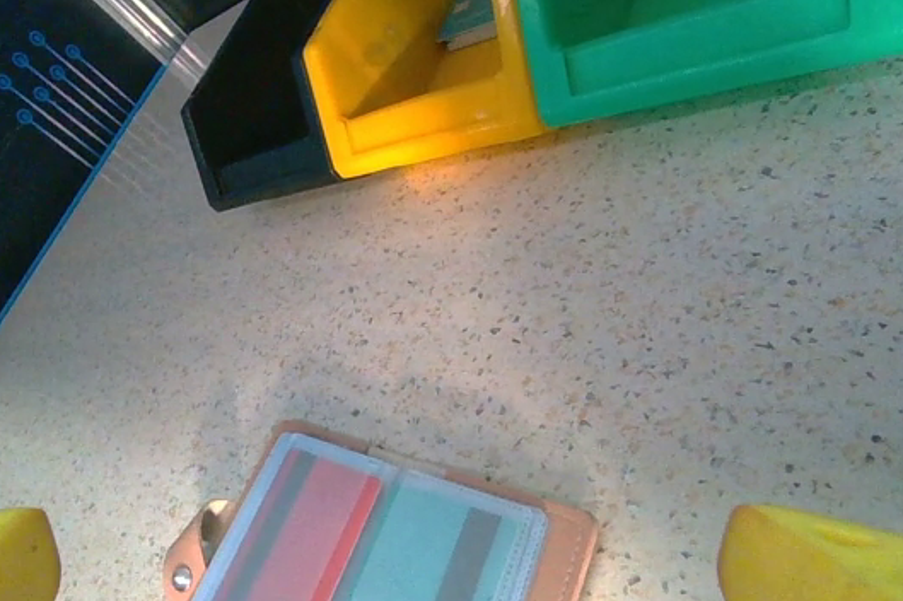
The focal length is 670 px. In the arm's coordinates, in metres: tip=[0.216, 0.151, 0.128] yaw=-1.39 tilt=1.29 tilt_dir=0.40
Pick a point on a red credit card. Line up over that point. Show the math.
Red credit card: at (285, 559)
Going straight down, the gripper lands: below the image
Error right in the image ≈ -0.125 m
Error up in the image ≈ 0.061 m
Image right, in the arm's axes = (cos(yaw), sin(yaw)) = (cos(-1.39), sin(-1.39)) = (0.180, -0.984)
Image up, in the arm's axes = (-sin(yaw), cos(yaw)) = (0.984, 0.180)
Move = error right × image right + error up × image up = -0.125 × (0.180, -0.984) + 0.061 × (0.984, 0.180) = (0.038, 0.134) m
Target = tip + move = (0.216, 0.151) + (0.038, 0.134) = (0.254, 0.285) m
Length of the move = √(0.038² + 0.134²) = 0.139 m
Lined up before moving (within 0.02 m)? 0.139 ≥ 0.02, so no
